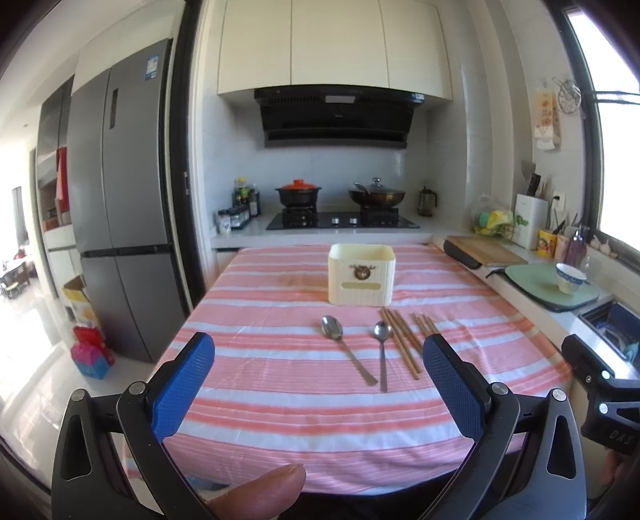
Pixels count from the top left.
Operator: Depth to the spot at column 201, row 429, please. In inches, please. Answer in JSON.
Robot: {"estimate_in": 10.8}
Operator: Depth to the spot at column 257, row 137, please. In inches, please. Answer in JSON.
Robot: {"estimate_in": 55.8}
Operator: Depth to the spot at column 172, row 296, please. In inches, please. Answer in JSON.
Robot: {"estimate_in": 42.9}
Operator: Depth to the spot at column 490, row 177, please. In inches, please. Answer in JSON.
Robot: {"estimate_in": 40.9}
Operator: Depth to the spot at column 182, row 384, please. In inches, please. Answer in JSON.
Robot: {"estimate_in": 3.0}
Operator: Depth to the spot at column 423, row 109, please. In inches, please. Answer in JSON.
Robot: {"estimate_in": 51.5}
